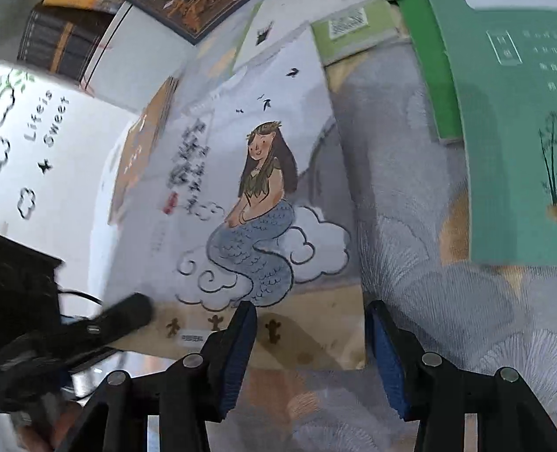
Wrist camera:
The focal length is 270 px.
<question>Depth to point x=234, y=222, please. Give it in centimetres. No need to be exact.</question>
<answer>17</answer>
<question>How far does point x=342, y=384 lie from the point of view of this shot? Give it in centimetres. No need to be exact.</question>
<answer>12</answer>
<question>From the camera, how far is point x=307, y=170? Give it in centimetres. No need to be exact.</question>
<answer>15</answer>
